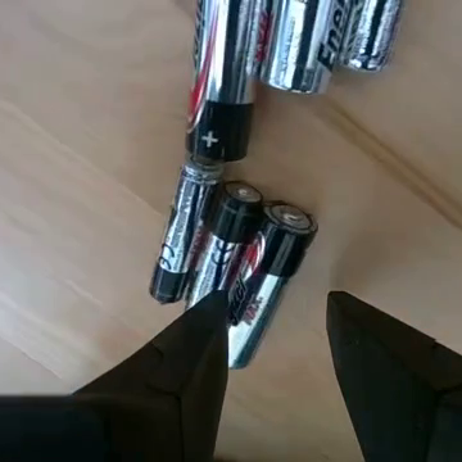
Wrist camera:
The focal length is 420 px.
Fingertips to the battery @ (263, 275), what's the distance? 1.5 cm
